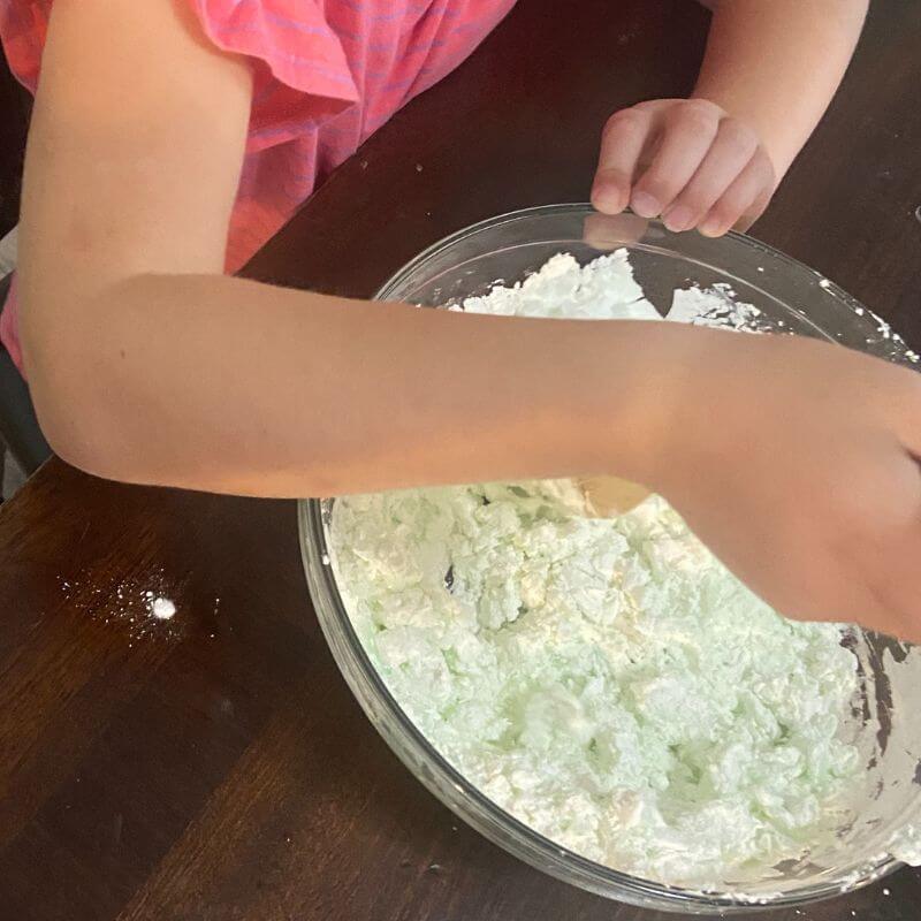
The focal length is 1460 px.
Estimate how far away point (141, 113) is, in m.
0.48
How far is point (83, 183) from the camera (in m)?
0.47
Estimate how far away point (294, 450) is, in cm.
45.8
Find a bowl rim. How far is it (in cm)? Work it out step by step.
Location: (447, 773)
Endpoints: (378, 295), (619, 899)
Size in pixels = sqrt((619 - 378)**2 + (899 - 295)**2) = 650 px
Actual size ~ 21.5 cm
Depth = focal length * actual size / size in pixels = 1460 * 21.5 / 650 = 48.3 cm
